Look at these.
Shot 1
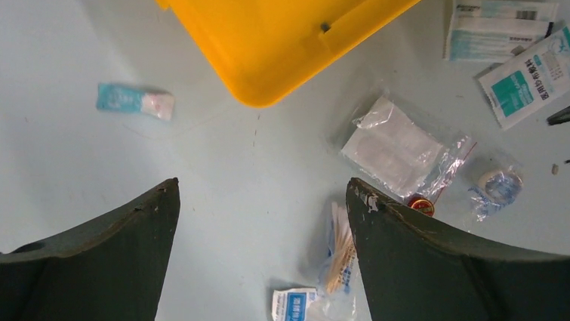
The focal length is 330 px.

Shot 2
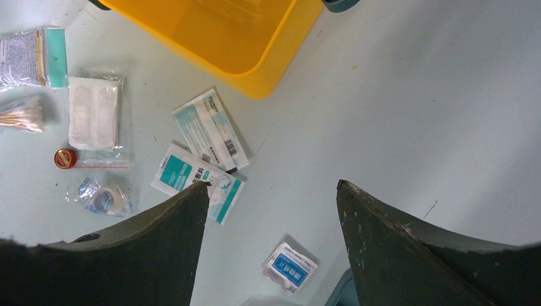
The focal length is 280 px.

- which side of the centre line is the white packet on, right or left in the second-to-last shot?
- right
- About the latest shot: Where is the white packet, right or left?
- left
